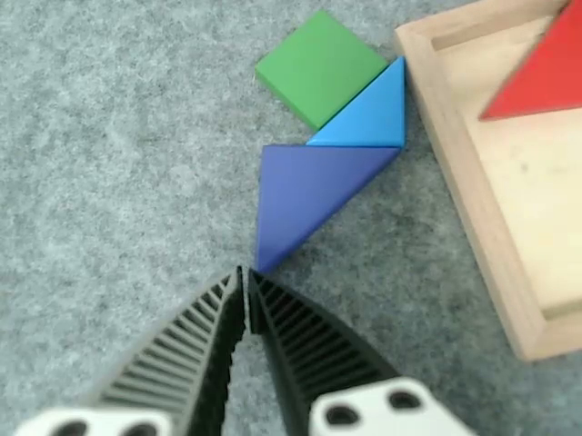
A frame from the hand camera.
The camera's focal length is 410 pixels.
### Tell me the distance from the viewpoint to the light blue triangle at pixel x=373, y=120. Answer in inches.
6

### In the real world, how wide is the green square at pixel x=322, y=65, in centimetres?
4

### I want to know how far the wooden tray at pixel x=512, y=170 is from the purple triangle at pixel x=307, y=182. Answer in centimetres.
7

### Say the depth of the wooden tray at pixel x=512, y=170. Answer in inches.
5

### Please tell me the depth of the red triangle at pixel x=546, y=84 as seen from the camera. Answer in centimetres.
14

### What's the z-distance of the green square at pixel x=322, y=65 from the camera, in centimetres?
15

